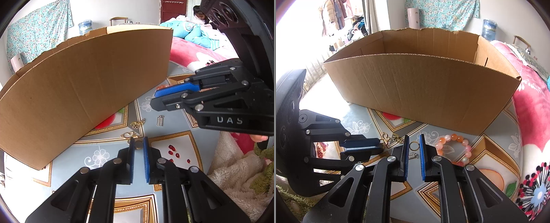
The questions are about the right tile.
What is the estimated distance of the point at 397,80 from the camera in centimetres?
11.1

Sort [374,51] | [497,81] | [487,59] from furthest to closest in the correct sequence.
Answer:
1. [374,51]
2. [487,59]
3. [497,81]

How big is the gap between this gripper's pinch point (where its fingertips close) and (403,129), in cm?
4.4

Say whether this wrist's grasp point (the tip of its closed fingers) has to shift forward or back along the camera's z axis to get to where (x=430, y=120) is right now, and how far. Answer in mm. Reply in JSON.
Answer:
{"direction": "forward", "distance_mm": 26}

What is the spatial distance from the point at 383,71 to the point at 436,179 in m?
0.114

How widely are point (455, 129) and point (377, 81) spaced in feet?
0.429

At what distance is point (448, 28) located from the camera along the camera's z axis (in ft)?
4.552

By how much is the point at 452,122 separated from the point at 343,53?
10.40 inches

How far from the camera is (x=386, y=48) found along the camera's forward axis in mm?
297

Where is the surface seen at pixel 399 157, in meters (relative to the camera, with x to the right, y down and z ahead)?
(-0.014, 0.037, 0.083)

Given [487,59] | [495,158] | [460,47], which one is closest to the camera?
[495,158]

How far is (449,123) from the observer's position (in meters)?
0.144

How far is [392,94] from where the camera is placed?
0.445ft

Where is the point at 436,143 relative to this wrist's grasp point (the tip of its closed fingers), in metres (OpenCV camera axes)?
(0.029, 0.008, 0.020)

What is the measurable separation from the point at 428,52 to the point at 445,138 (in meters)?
0.249

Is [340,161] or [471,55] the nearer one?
[340,161]

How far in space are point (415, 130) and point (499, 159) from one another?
0.146m

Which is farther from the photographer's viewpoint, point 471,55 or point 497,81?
point 471,55

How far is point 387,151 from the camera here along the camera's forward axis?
145mm

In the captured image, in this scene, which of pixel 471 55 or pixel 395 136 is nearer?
pixel 395 136

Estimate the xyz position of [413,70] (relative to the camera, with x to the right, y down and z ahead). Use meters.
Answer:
(-0.002, -0.039, 0.093)

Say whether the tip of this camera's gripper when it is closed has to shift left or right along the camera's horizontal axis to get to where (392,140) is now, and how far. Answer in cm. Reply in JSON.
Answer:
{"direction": "left", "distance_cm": 3.8}

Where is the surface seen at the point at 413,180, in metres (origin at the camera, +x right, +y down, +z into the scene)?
(-0.003, 0.089, 0.118)

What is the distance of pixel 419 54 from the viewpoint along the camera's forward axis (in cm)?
7.7

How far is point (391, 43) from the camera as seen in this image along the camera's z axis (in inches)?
11.05

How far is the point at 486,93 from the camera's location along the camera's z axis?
0.084m

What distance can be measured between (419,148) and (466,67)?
0.381 ft
